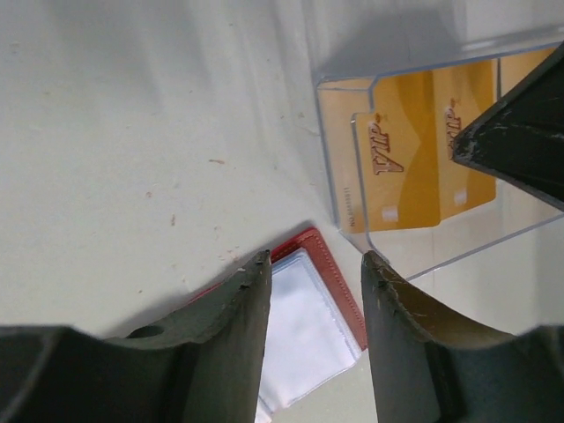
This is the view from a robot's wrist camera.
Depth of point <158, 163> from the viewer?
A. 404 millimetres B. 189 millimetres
B
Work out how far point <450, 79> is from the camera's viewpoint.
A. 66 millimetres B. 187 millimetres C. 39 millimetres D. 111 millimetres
B
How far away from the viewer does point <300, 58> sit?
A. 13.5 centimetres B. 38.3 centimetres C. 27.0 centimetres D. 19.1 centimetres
D
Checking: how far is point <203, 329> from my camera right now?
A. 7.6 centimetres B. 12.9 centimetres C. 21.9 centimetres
A
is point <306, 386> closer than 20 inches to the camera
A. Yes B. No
A
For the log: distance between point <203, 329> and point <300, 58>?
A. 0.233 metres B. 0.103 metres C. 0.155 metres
C
